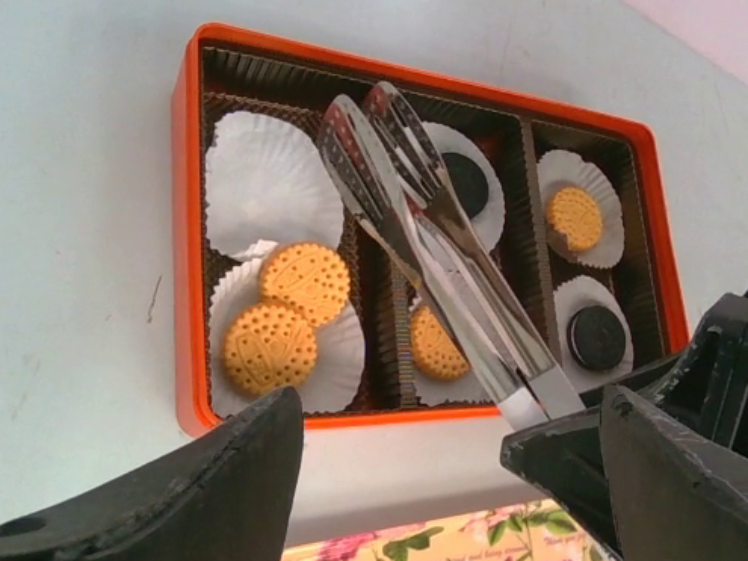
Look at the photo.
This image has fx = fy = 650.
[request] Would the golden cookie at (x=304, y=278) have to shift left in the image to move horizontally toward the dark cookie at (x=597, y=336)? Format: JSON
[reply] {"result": "no"}
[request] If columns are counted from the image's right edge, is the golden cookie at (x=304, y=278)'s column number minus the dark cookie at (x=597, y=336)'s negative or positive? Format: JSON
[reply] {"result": "positive"}
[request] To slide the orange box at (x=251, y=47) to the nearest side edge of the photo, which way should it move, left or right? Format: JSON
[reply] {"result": "left"}
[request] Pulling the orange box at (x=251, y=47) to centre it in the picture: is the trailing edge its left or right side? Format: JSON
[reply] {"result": "left"}
